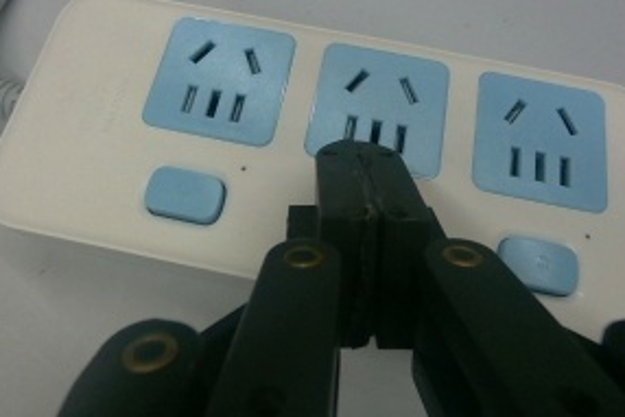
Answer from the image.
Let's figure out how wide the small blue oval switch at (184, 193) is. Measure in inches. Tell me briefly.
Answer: The small blue oval switch at (184, 193) is roughly 0.4 inches across.
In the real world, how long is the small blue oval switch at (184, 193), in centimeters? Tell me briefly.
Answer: Judging from the image, the small blue oval switch at (184, 193) is about 1.8 centimeters long.
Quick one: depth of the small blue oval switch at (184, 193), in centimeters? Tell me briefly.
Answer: The small blue oval switch at (184, 193) lies at roughly 11.2 centimeters from the camera.
